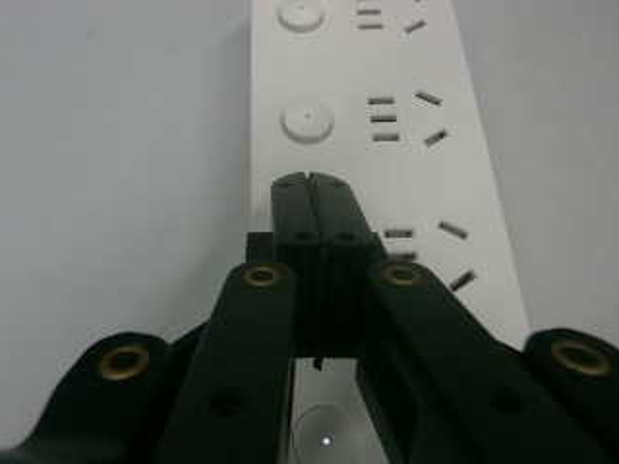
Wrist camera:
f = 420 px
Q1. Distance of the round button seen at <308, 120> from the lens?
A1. ~124 millimeters

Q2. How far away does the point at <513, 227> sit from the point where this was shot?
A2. ~149 millimeters

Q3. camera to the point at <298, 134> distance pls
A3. ~121 millimeters

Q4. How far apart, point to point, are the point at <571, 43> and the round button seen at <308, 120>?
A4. ~132 millimeters

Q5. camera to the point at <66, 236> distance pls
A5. ~139 millimeters

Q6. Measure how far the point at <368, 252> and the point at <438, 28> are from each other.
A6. ~97 millimeters

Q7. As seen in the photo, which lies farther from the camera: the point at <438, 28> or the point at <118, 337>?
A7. the point at <438, 28>

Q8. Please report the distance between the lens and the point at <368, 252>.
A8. ~83 millimeters

